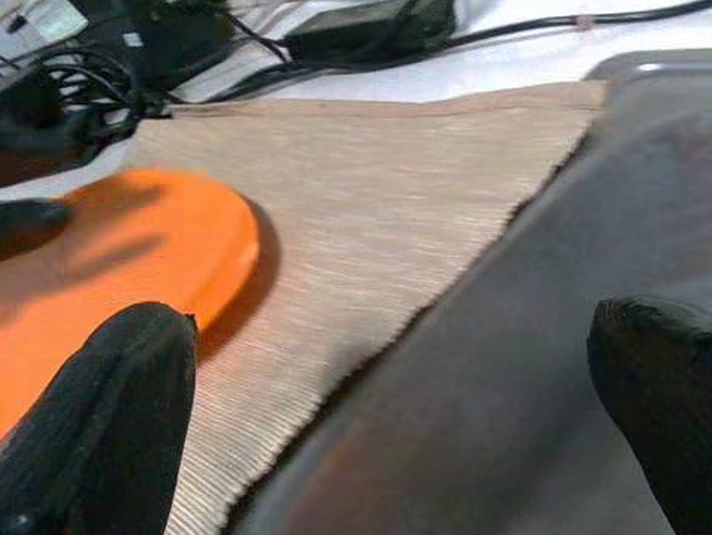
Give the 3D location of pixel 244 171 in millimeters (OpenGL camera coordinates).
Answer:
(-64, 55, -343)

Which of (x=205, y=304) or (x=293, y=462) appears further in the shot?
(x=205, y=304)

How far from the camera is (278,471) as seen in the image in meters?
0.17

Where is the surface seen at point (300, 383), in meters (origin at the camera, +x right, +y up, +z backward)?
(-0.017, -0.035, -0.183)

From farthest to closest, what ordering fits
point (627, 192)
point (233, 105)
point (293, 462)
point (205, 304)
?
point (233, 105) → point (627, 192) → point (205, 304) → point (293, 462)

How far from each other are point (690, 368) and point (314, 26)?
458 mm

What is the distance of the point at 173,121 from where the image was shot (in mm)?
448

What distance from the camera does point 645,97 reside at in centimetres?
28.3

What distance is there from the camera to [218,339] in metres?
0.22

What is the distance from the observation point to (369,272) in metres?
0.22

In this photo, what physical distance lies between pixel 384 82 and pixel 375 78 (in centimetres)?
1.5

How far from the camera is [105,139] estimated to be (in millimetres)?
501

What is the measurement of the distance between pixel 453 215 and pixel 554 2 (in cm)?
23.2

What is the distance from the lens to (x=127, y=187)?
321 millimetres

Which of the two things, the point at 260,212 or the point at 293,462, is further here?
the point at 260,212

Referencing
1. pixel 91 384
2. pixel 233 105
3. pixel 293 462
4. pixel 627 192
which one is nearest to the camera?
pixel 91 384

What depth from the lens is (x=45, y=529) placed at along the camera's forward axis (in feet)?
0.18

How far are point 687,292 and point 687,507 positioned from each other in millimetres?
248

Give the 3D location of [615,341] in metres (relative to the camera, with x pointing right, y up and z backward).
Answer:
(0.040, -0.012, -0.094)

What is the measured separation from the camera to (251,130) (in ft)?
1.29

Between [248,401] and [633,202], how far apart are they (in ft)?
0.62

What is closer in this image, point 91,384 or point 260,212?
point 91,384

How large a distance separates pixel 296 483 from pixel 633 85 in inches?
9.62
